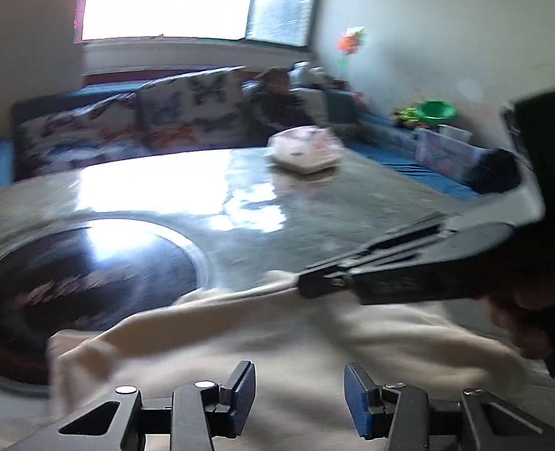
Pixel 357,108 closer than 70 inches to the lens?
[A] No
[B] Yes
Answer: [A]
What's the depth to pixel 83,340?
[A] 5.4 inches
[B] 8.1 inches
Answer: [B]
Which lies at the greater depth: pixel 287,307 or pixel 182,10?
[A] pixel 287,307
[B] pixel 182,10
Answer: [B]
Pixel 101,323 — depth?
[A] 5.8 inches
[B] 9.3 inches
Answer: [B]
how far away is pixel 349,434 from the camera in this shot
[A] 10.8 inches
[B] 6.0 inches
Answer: [B]
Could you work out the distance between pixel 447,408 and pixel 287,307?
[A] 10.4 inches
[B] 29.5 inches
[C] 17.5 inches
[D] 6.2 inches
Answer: [D]
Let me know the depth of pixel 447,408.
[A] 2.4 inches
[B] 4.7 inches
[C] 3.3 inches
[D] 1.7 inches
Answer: [C]
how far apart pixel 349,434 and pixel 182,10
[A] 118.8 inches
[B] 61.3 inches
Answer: [A]
